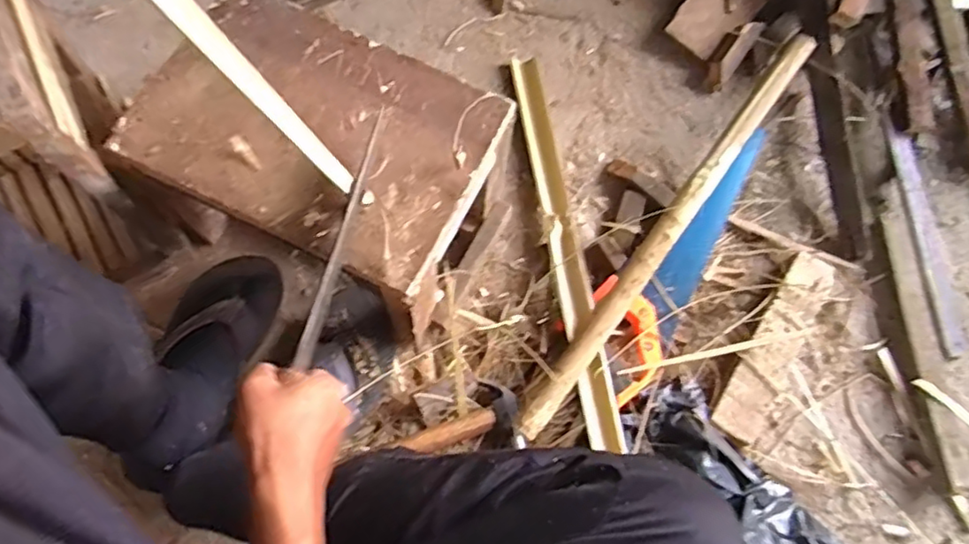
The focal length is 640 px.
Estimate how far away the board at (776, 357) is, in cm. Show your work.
Edge pixels: (816, 257), (731, 436)
True size ~ 24.3 cm
Apparent size = sqrt((816 - 731)**2 + (436 - 257)**2) = 198 px
Depth = focal length * true size / apparent size = 640 * 24.3 / 198 = 78.5 cm
